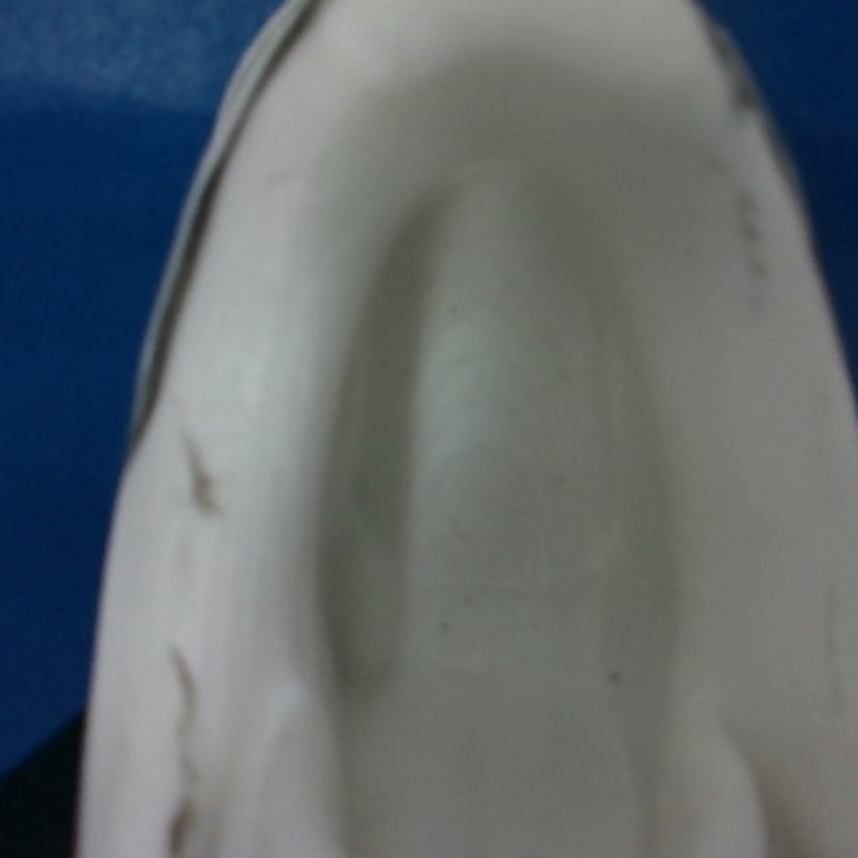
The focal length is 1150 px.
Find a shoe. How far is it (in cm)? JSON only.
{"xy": [499, 619], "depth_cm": 12.0}
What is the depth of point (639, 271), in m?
0.12
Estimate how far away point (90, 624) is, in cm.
13.3
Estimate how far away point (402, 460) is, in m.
0.12
